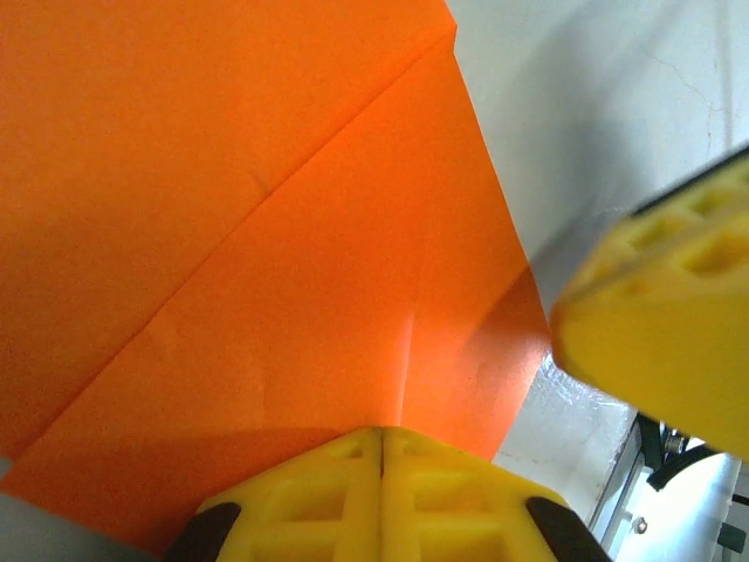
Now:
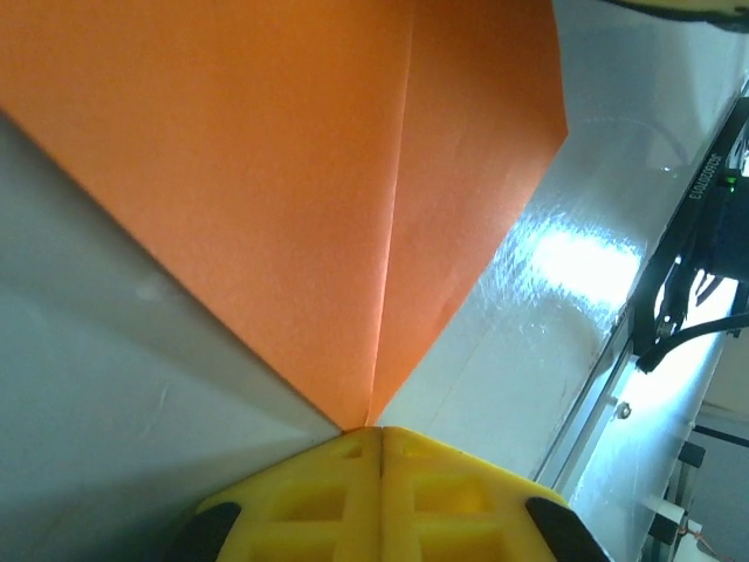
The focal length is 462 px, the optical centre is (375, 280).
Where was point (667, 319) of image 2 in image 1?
[674, 432]
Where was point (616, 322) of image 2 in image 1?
[619, 449]
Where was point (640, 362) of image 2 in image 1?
[651, 480]
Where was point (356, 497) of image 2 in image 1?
on the gripper
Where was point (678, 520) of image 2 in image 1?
out of view
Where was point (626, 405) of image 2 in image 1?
[642, 520]
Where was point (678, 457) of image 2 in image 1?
[717, 540]
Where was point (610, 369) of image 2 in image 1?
[620, 487]
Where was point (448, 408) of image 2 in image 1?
out of view
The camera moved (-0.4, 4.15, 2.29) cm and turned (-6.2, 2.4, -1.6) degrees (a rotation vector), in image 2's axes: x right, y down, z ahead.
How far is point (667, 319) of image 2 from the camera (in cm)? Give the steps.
Match in image 1: (674, 432)
Lens distortion: small
Without the rotation = (674, 432) rotated by (6.2, -2.4, 1.6) degrees = (636, 383)
Shift in y = 383 - 319 = 64 px
Pixels from centre = 383 - 280 = 103 px
Depth = (focal length × move down - pixels from centre × move ahead) / shift = (462 × 4.15 - 103 × 2.29) / 64 = (1917.3 - 235.87) / 64 = 1681.43 / 64 = 26.3 cm
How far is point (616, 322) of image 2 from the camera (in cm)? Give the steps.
Match in image 1: (619, 449)
Lens distortion: small
Without the rotation = (619, 449) rotated by (6.2, -2.4, 1.6) degrees = (583, 398)
Shift in y = 398 - 322 = 76 px
Pixels from centre = 398 - 280 = 118 px
Depth = (focal length × move down - pixels from centre × move ahead) / shift = (462 × 4.15 - 118 × 2.29) / 76 = (1917.3 - 270.22) / 76 = 1647.08 / 76 = 21.7 cm
